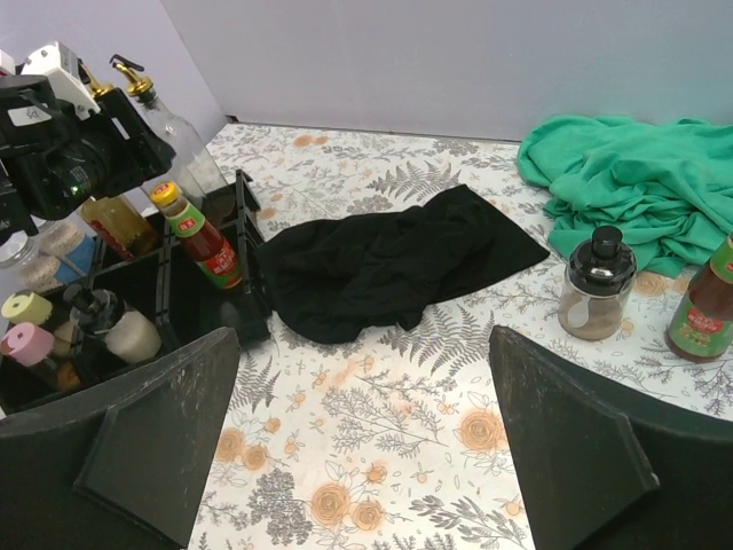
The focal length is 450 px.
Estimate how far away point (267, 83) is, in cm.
91.0
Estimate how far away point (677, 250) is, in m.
0.502
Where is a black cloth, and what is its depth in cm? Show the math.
Location: (352, 274)
Edges: (272, 296), (528, 235)
Size in pixels = sqrt((528 - 272)^2 + (296 - 235)^2) = 263 px
Physical size ≈ 35.6 cm
Distance from the camera = focal length * physical size / size in pixels = 450 * 35.6 / 263 = 60.9 cm
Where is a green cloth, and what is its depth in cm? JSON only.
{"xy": [657, 182], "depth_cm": 52.3}
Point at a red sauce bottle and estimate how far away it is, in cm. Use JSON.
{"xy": [701, 327], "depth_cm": 41.0}
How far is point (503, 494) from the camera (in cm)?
42.3
